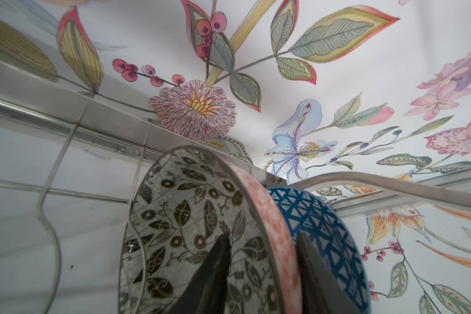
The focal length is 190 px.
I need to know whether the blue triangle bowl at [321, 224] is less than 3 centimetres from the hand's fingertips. No.
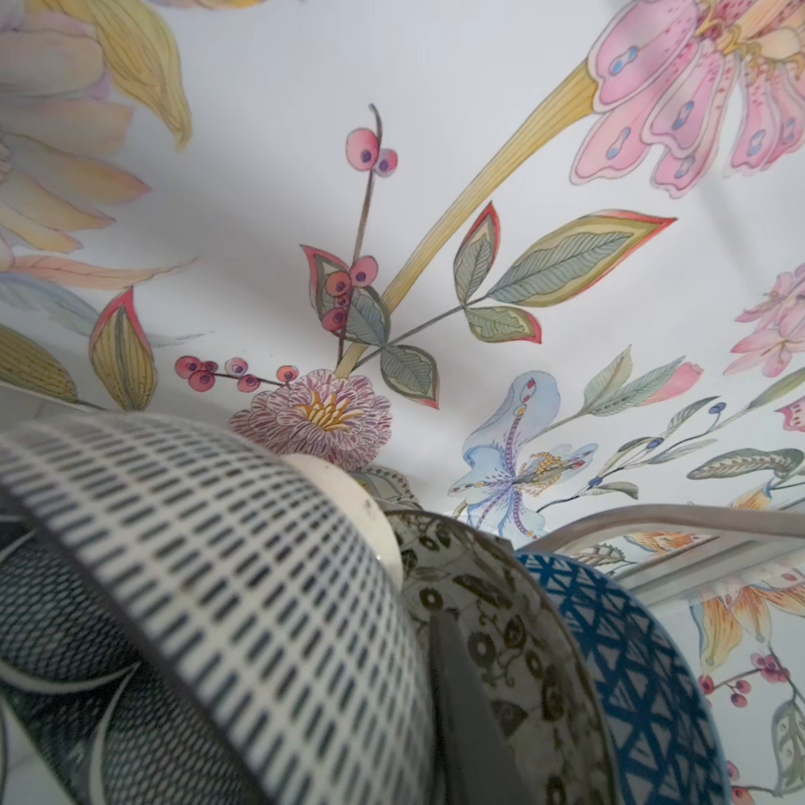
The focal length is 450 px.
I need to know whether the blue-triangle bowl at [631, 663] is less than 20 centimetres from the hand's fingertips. Yes.
